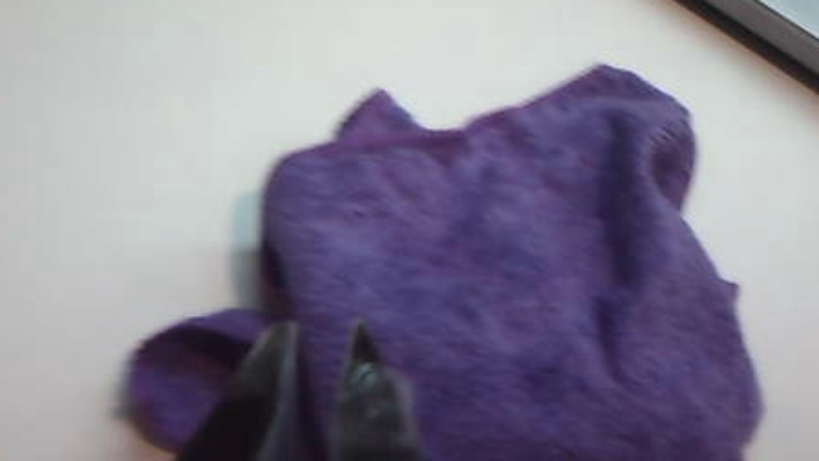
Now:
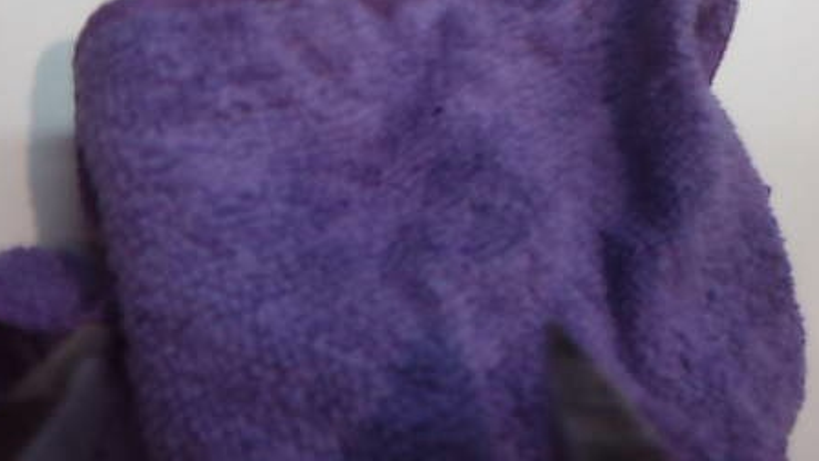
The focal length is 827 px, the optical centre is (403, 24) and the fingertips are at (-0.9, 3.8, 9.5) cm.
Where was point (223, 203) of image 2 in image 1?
[351, 261]
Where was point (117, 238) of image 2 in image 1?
[293, 279]
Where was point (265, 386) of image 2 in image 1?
[378, 349]
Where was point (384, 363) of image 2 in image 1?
[447, 346]
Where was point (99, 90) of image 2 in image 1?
[279, 200]
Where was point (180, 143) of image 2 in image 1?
[325, 228]
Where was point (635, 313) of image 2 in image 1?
[616, 343]
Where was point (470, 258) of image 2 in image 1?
[501, 299]
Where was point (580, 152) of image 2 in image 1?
[579, 247]
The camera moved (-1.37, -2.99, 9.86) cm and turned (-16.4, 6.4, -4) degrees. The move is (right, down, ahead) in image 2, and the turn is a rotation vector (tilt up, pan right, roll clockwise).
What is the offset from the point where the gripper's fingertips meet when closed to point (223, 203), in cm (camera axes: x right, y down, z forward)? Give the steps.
Same point in image 1: (351, 261)
Lens distortion: small
Without the rotation = (351, 261) rotated by (16.4, -6.4, 4) degrees = (253, 12)
Shift in y = 12 - 203 = -191 px
Pixels from centre = 12 - 24 = -12 px
Depth = (focal length · move down - pixels from centre · move ahead) / shift = (827 · (-2.99) - (-12) · 9.86) / (-191) = (-2472.73 - (-118.32)) / (-191) = -2354.41 / (-191) = 12.3 cm
Right of the camera = (x - centre x) · depth / focal length = (223 - 403) · 12.3 / 827 = -2.7 cm
Down from the camera = (y - centre y) · depth / focal length = (203 - 24) · 12.3 / 827 = 2.7 cm
From the fingertips = (right, down, depth) - fingertips = (-2.7, 2.7, 12.3) - (-0.9, 3.8, 9.5) = (-1.8, -1.1, 2.8) cm
Between the fingers? no
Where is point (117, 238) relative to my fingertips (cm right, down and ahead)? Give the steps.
Same point in image 1: (293, 279)
Lens distortion: small
Without the rotation = (293, 279) rotated by (16.4, -6.4, 4) degrees = (195, 26)
Shift in y = 26 - 238 = -212 px
Pixels from centre = 26 - 24 = 2 px
Depth = (focal length · move down - pixels from centre · move ahead) / shift = (827 · (-2.99) - 2 · 9.86) / (-212) = (-2472.73 - 19.72) / (-212) = -2492.45 / (-212) = 11.8 cm
Right of the camera = (x - centre x) · depth / focal length = (117 - 403) · 11.8 / 827 = -4.1 cm
Down from the camera = (y - centre y) · depth / focal length = (238 - 24) · 11.8 / 827 = 3.1 cm
From the fingertips = (right, down, depth) - fingertips = (-4.1, 3.1, 11.8) - (-0.9, 3.8, 9.5) = (-3.2, -0.7, 2.3) cm
Between the fingers? no
